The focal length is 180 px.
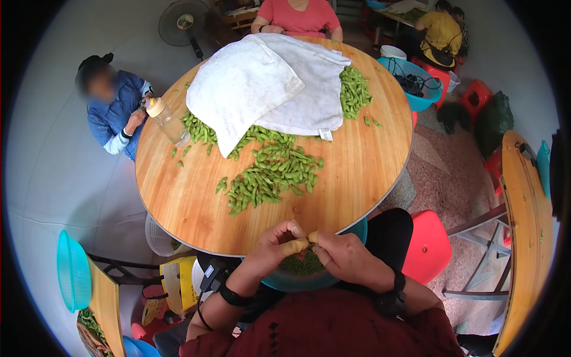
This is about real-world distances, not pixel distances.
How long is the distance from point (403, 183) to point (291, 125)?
1.093 metres

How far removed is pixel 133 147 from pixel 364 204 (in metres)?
1.146

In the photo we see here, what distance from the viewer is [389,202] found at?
3.586ft

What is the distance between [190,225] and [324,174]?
14.48 inches

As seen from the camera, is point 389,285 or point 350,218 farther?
point 350,218

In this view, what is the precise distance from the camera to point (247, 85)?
413 mm

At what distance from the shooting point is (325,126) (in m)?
0.456

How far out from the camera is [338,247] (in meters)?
0.253

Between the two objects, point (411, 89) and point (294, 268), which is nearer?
point (294, 268)

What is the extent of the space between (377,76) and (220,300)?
866 millimetres

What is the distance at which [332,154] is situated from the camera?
0.461 metres

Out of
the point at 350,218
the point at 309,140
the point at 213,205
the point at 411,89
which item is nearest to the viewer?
the point at 350,218

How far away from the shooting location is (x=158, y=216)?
444 mm

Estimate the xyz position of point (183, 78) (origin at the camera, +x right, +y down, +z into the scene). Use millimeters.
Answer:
(-571, -547, 818)

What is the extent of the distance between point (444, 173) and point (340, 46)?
1292mm

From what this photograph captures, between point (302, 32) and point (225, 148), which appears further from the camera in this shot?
point (302, 32)

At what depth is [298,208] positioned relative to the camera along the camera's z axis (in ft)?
1.343

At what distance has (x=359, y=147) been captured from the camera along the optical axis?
45.9cm

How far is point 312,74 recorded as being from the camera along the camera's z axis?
440 millimetres

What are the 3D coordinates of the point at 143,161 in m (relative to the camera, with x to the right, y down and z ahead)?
(-0.558, -0.054, 0.566)

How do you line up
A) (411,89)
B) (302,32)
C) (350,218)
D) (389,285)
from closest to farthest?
(389,285) → (350,218) → (411,89) → (302,32)

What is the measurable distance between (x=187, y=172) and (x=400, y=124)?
26.70 inches

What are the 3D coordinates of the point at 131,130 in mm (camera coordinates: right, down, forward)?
(-769, -225, 658)
